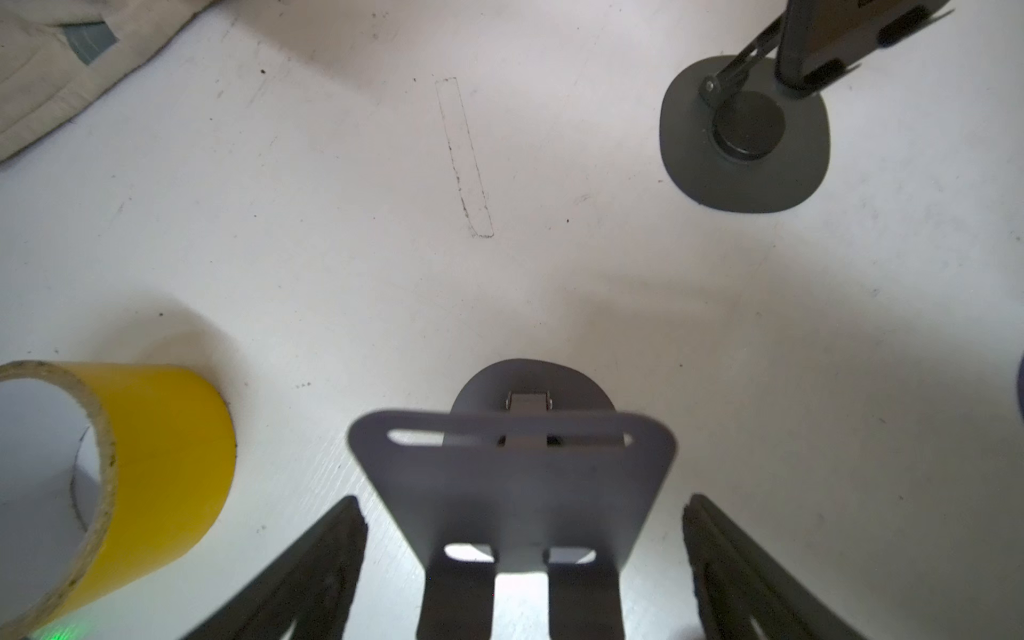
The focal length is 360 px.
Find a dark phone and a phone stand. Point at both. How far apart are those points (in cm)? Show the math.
Dark phone: pixel (833, 32), depth ≈ 11.4 cm
Phone stand: pixel (744, 132), depth ≈ 17.6 cm
Offset across the image ≈ 1.0 cm
Depth offset = 17.6 - 11.4 = 6.2 cm
Total distance = √(offset across the image² + depth offset²) = √(1.0² + 6.2²) = 6.3 cm
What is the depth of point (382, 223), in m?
0.184
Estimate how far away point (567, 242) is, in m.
0.177
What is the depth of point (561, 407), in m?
0.164
